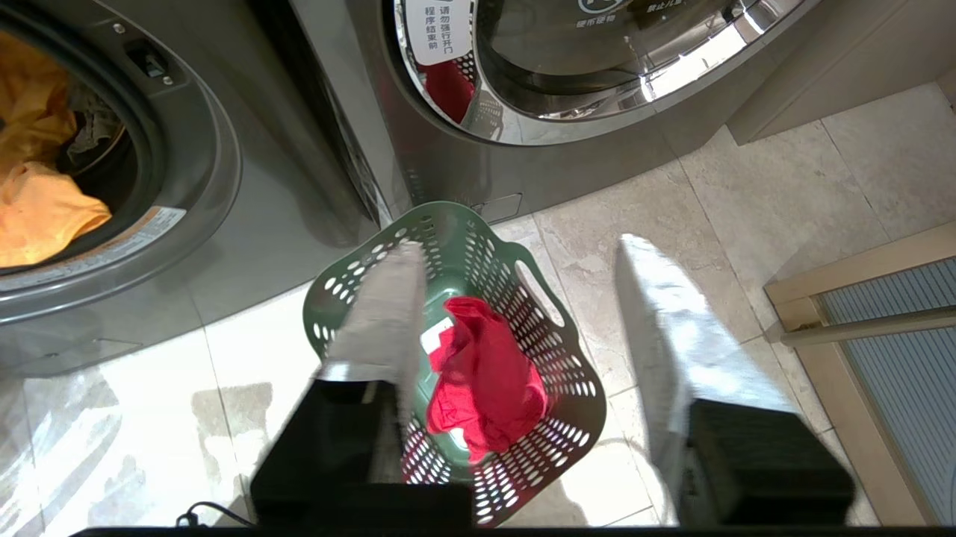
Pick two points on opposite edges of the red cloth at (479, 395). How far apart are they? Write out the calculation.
True span ≈ 21.7 cm
Edge pixels: (441, 334), (510, 445)
Span in the image = √((510 − 441)² + (445 − 334)²) = 131 px
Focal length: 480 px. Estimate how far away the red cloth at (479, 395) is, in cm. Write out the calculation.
Depth = focal length × true span ÷ span in the image = 480 × 21.7 ÷ 131 = 79.5 cm
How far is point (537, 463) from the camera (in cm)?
65.1
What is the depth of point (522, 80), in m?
0.482
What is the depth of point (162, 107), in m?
0.441
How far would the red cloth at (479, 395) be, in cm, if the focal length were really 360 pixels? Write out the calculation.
Depth = focal length × true span ÷ span in the image = 360 × 21.7 ÷ 131 = 59.6 cm
